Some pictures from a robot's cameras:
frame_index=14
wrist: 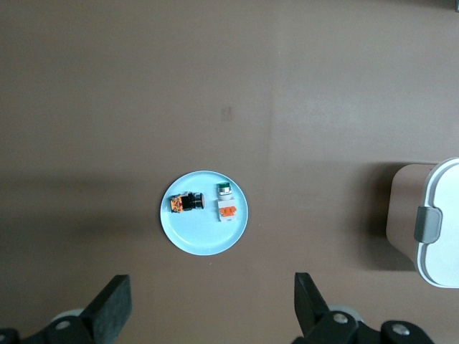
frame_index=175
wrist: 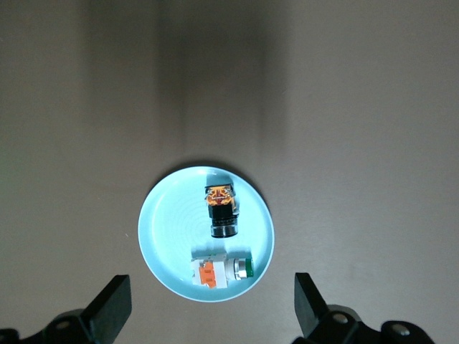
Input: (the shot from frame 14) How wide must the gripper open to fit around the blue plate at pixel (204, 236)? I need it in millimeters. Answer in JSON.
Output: {"value_mm": 185}
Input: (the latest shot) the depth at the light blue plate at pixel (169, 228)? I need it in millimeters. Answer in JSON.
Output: {"value_mm": 386}
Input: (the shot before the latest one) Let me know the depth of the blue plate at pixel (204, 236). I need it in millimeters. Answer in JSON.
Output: {"value_mm": 605}
